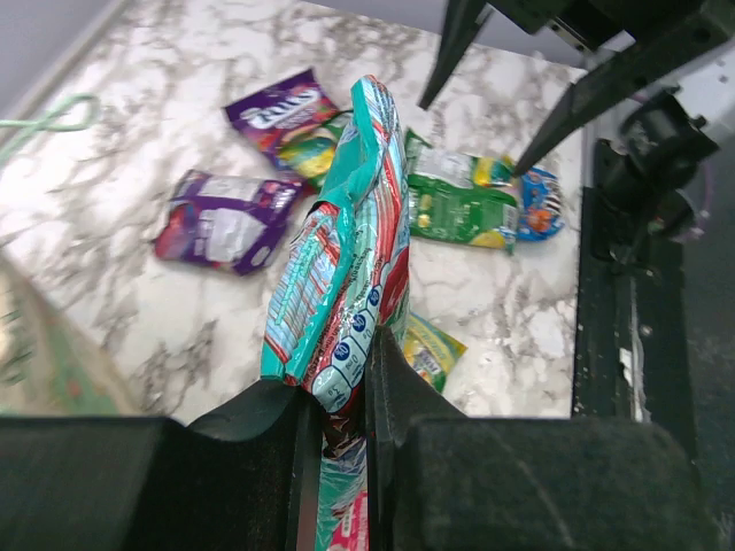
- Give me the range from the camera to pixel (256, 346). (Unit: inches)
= 18.0
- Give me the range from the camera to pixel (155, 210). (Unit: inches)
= 20.5
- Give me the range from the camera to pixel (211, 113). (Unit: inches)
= 23.5
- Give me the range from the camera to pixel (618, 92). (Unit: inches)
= 9.3
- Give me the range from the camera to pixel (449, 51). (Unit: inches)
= 9.7
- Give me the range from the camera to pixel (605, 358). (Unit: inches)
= 19.1
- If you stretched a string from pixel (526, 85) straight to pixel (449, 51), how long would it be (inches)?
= 19.7
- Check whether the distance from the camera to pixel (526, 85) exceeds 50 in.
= no
